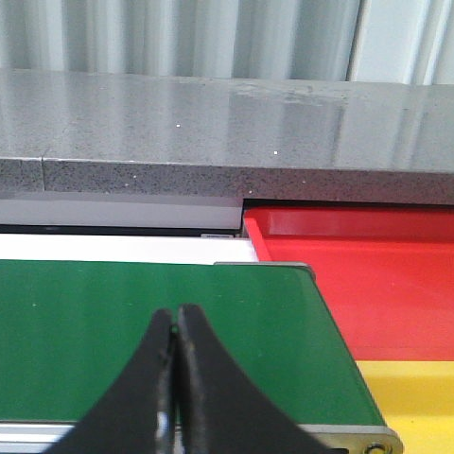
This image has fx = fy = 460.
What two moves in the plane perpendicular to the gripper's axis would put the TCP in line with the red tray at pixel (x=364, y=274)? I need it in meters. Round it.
0.19 m to the right, then 0.15 m down.
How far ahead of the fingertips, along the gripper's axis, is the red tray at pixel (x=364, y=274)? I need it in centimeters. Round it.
About 33 cm.
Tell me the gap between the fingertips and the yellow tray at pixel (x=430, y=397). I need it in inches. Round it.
About 11 in.
